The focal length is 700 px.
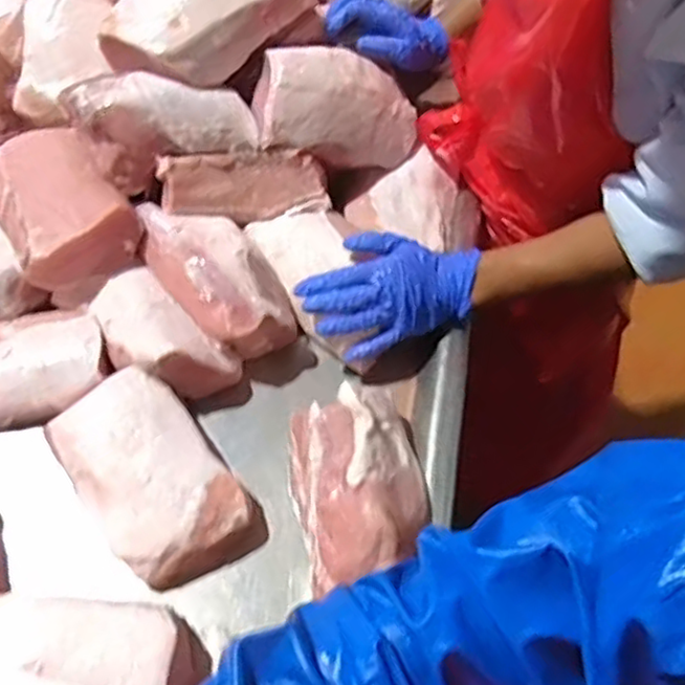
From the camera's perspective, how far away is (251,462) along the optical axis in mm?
635

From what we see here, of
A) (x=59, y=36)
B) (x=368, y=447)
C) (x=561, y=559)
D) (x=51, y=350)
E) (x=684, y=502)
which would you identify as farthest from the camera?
(x=59, y=36)

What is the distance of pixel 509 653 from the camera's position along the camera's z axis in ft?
1.110

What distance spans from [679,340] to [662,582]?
1521mm

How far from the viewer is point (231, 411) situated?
0.653m

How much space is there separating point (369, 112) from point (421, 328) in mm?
237

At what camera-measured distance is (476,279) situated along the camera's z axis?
66.6cm

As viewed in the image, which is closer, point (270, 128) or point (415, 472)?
point (415, 472)

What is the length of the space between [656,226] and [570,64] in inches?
5.86

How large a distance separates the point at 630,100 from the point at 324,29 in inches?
13.68

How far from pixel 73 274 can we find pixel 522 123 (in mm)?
430

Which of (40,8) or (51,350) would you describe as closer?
(51,350)

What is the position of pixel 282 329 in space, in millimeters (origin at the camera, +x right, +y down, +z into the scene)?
(-55, -12, 639)

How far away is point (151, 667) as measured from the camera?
0.496 meters

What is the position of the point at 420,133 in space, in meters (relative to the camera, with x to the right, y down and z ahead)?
(0.085, -0.228, 0.765)

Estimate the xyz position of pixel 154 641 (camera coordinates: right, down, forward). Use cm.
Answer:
(-13.6, 21.6, 50.5)

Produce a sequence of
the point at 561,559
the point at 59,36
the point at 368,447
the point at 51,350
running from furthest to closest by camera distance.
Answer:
the point at 59,36 → the point at 51,350 → the point at 368,447 → the point at 561,559

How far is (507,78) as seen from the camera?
1.997ft

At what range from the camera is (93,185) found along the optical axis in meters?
0.660

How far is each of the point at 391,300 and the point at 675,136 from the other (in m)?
0.262

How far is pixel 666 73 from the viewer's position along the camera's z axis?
1.697ft

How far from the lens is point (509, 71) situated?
23.54 inches

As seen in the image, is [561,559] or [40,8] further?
[40,8]
